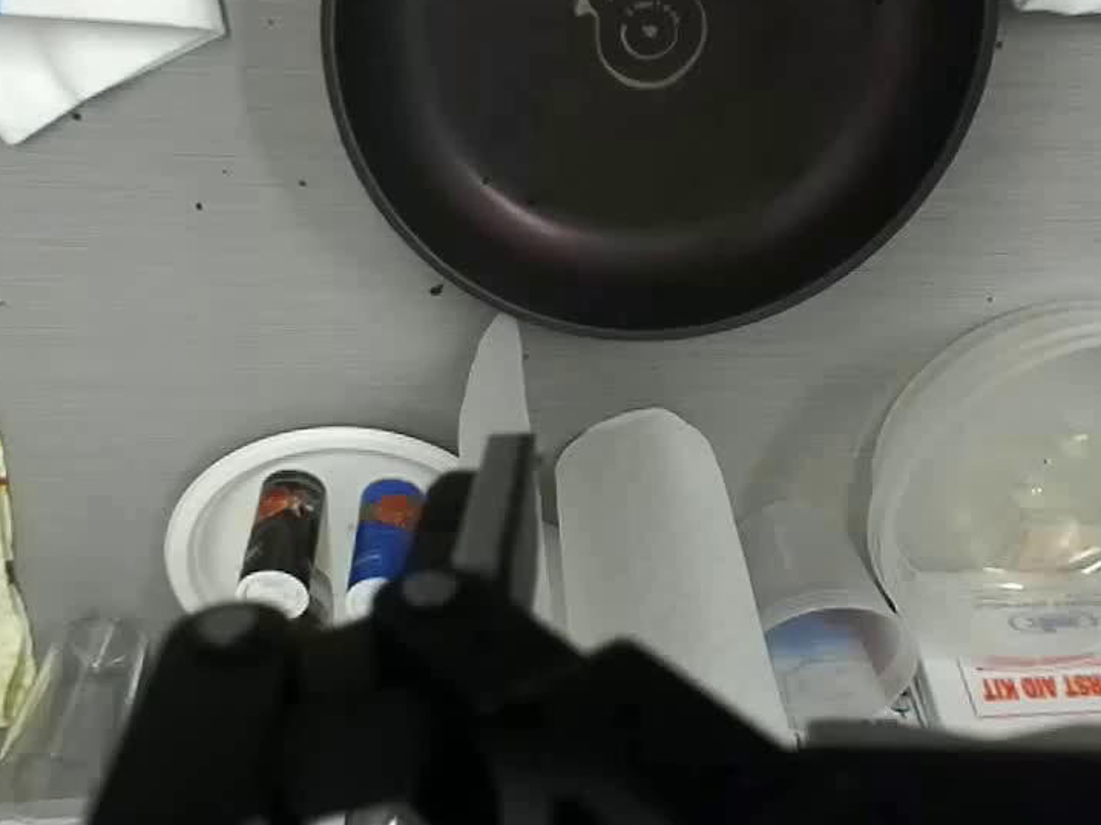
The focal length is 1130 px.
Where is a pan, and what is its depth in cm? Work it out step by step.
Location: (658, 0)
Endpoints: (325, 66), (988, 66)
Size in the image = 988 − 325 = 663 px
Real size ≈ 30.1 cm
Distance = focal length × real size ÷ size in the image = 1130 × 30.1 ÷ 663 = 51.3 cm
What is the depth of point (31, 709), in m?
0.707
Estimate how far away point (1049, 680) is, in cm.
71.1
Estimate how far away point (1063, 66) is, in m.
0.585
